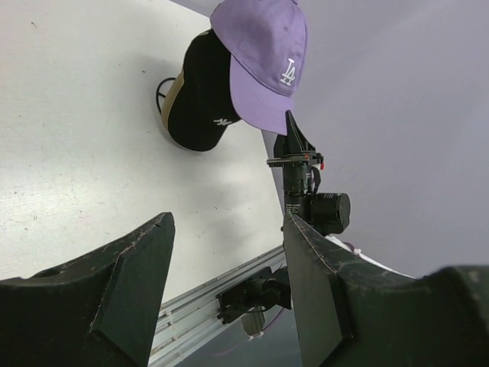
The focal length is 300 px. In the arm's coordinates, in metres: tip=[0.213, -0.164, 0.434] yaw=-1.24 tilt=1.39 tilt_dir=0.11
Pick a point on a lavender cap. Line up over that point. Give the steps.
Lavender cap: pixel (263, 32)
Going straight down, the gripper lands at: (6, 277)
Error right in the picture ≈ 0.174 m
Error up in the picture ≈ 0.361 m
Picture right, in the arm's axes = (cos(yaw), sin(yaw)) = (cos(-1.24), sin(-1.24)) = (0.325, -0.946)
Picture up, in the arm's axes = (-sin(yaw), cos(yaw)) = (0.946, 0.325)
Move = error right × picture right + error up × picture up = 0.174 × (0.325, -0.946) + 0.361 × (0.946, 0.325) = (0.398, -0.047) m
Goal = tip + move = (0.213, -0.164) + (0.398, -0.047) = (0.611, -0.211) m
Distance to move = √(0.398² + (-0.047)²) = 0.401 m
Lined up before the move (within 0.02 m)? 0.401 ≥ 0.02, so no
